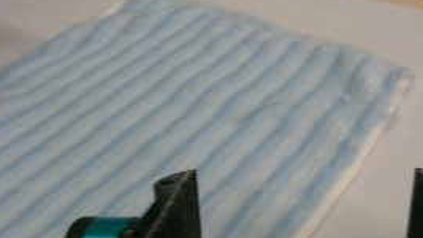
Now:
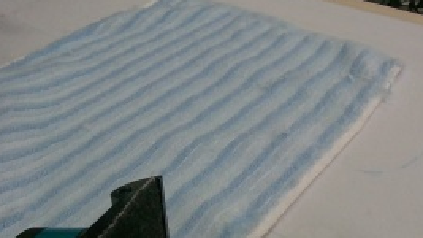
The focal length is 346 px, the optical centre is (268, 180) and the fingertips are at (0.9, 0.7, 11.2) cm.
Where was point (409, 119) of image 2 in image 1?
[420, 157]
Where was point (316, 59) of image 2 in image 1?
[304, 73]
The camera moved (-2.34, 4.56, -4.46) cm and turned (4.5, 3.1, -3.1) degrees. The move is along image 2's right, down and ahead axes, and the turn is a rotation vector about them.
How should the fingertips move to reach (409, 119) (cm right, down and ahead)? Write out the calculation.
Match in image 1: (420, 157)
Lens distortion: small
With the camera's turn undone = (420, 157) rotated by (-4.5, -3.1, 3.1) degrees = (398, 192)
Disparity in y = 192 - 119 = 73 px
Pixels from centre = 192 - 180 = 12 px
Depth = (focal length * move down - pixels from centre * move ahead) / disparity = (346 * 4.56 - 12 * (-4.46)) / 73 = (1577.76 - (-53.52)) / 73 = 1631.28 / 73 = 22.3 cm
Right of the camera = (x - centre x) * depth / focal length = (409 - 268) * 22.3 / 346 = 9.1 cm
Down from the camera = (y - centre y) * depth / focal length = (119 - 180) * 22.3 / 346 = -3.9 cm
From the fingertips = (right, down, depth) - fingertips = (9.1, -3.9, 22.3) - (0.9, 0.7, 11.2) = (8.2, -4.6, 11.1) cm
Between the fingers? no
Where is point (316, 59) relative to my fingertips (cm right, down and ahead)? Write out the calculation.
Match in image 1: (304, 73)
Lens distortion: small
With the camera's turn undone = (304, 73) rotated by (-4.5, -3.1, 3.1) degrees = (289, 104)
Disparity in y = 104 - 59 = 45 px
Pixels from centre = 104 - 180 = -76 px
Depth = (focal length * move down - pixels from centre * move ahead) / disparity = (346 * 4.56 - (-76) * (-4.46)) / 45 = (1577.76 - 338.96) / 45 = 1238.8 / 45 = 27.5 cm
Right of the camera = (x - centre x) * depth / focal length = (316 - 268) * 27.5 / 346 = 3.8 cm
Down from the camera = (y - centre y) * depth / focal length = (59 - 180) * 27.5 / 346 = -9.6 cm
From the fingertips = (right, down, depth) - fingertips = (3.8, -9.6, 27.5) - (0.9, 0.7, 11.2) = (2.9, -10.3, 16.3) cm
Between the fingers? no
